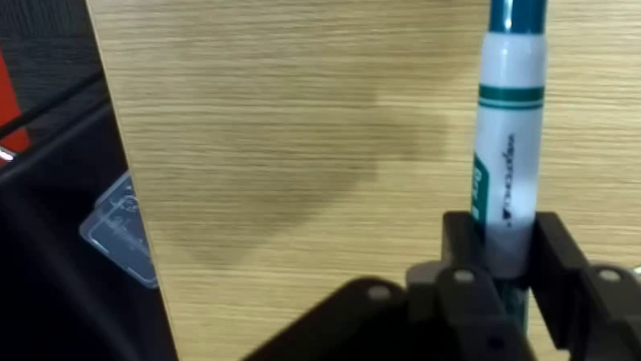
**Pick the farther one: the spot at (371, 10) or the spot at (2, 10).**
the spot at (2, 10)

**For this image, is the spot at (253, 227) less than 800 mm away from the camera?**
yep

**Tell me the distance between the camera and the spot at (424, 138). A rough figure will do.**
381 mm

**Depth of the spot at (263, 173) from the viewer? A rough figure will do.**
419 mm

**Report the point-to-point distance between the spot at (99, 163) and the spot at (371, 10). A rough figure will do.**
558 mm

**The spot at (524, 350) is it farther from camera than the spot at (99, 163)?**
nope

**Not the pixel distance, the real one: how far is the spot at (524, 350) from the spot at (424, 138)? A rough figure will do.**
295 mm

